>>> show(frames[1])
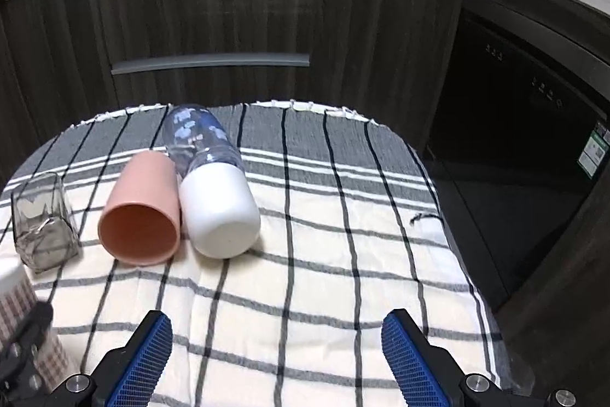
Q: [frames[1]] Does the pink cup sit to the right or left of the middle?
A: Left
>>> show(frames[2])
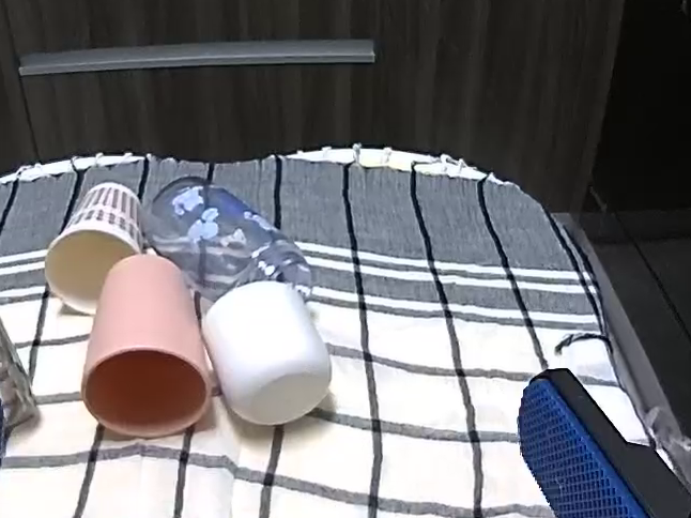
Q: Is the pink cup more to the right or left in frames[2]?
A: Left
